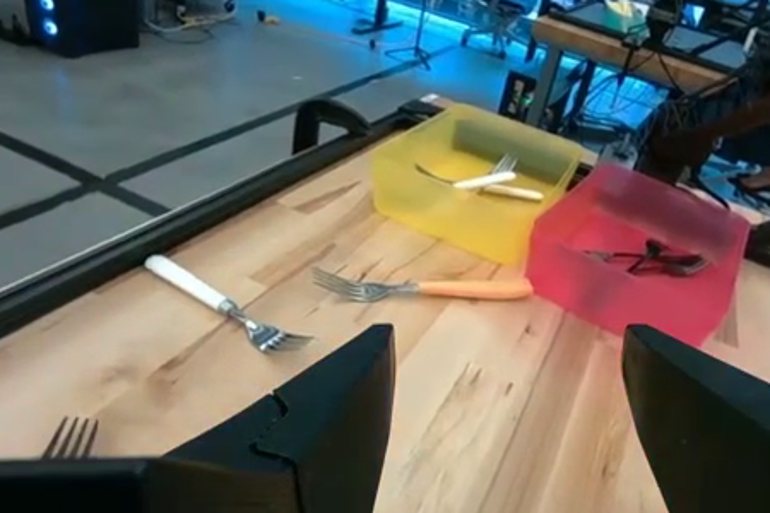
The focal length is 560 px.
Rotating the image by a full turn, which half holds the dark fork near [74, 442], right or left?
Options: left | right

left

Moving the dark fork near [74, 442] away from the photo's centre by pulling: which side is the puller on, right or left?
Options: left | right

left

